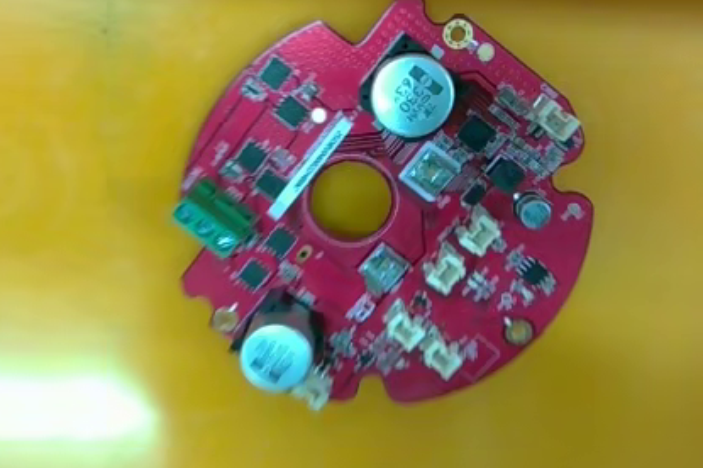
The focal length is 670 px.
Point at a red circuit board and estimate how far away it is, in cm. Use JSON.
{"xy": [329, 78], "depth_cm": 14.5}
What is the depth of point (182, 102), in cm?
14.9
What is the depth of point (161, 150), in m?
0.153
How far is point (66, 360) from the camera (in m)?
0.174
